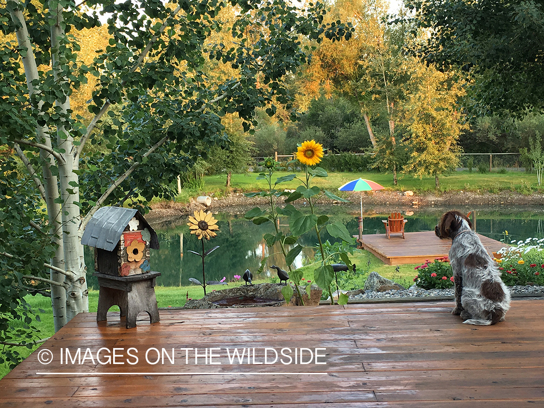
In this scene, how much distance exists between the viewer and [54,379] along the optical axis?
2.18 meters

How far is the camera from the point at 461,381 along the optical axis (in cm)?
206

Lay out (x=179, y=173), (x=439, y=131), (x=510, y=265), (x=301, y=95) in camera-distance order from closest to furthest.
1. (x=179, y=173)
2. (x=510, y=265)
3. (x=439, y=131)
4. (x=301, y=95)

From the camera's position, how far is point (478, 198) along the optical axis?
1925cm

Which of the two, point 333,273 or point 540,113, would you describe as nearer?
point 333,273

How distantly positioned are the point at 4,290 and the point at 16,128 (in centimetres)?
89

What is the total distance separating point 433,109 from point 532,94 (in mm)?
12547

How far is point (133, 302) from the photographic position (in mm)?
2871

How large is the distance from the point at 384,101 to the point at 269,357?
71.5 feet

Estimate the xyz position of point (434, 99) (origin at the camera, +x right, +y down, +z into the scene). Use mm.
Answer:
(6028, -3872, 17875)

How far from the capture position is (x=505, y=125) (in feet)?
22.1

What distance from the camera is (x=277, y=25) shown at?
411cm

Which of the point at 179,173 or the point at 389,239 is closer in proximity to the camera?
the point at 179,173

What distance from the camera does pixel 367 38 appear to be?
21.3 meters

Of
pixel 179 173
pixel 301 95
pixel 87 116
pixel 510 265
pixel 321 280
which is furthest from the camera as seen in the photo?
pixel 301 95

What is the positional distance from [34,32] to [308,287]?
9.19ft

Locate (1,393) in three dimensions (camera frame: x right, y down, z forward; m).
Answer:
(-1.14, 0.80, 2.03)

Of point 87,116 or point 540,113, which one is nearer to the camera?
point 540,113

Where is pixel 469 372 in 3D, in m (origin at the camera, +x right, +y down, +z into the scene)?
(0.88, 0.75, 2.15)

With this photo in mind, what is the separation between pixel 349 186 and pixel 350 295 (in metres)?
6.13

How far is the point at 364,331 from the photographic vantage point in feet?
9.09

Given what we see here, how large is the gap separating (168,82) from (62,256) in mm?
1469

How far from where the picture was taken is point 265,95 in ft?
12.8
